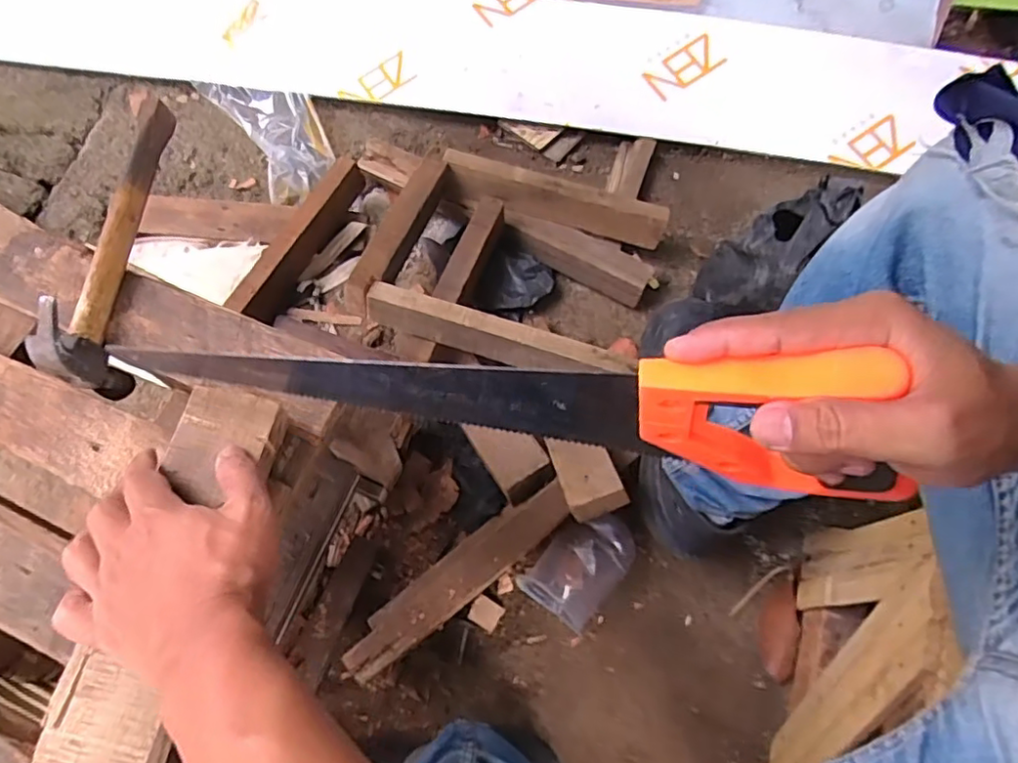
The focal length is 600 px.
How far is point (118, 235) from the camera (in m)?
0.45
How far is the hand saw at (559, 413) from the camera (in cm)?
32.1
